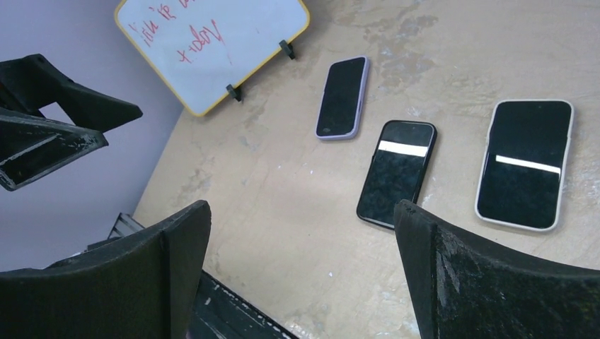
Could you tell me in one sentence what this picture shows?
Three phones lie on a pale, mottled surface near a whiteboard with red handwriting, with black gripper fingers in the foreground.

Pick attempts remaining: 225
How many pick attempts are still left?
There are 225 pick attempts remaining.

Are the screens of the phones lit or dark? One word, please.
Dark

Does the spot at (515, 293) or the black phone at (396, 173) sit farther from the camera?
black phone at (396, 173)

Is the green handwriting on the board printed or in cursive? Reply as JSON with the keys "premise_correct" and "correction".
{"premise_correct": false, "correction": "The handwriting on the board is red, not green."}

